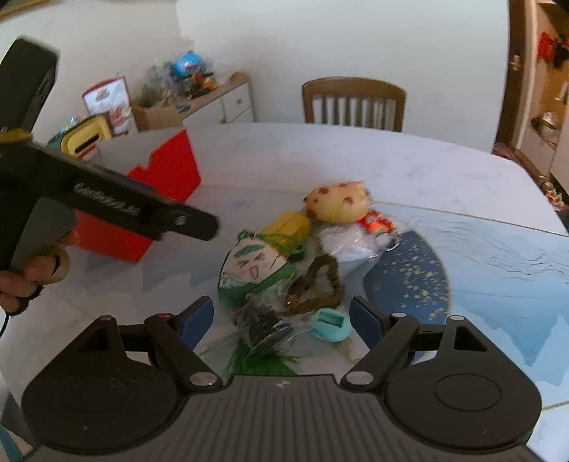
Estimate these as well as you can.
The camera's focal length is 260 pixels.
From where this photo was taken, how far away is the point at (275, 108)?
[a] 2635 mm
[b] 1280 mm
b
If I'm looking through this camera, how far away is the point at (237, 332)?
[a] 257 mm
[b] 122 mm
a
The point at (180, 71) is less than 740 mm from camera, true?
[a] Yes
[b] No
b
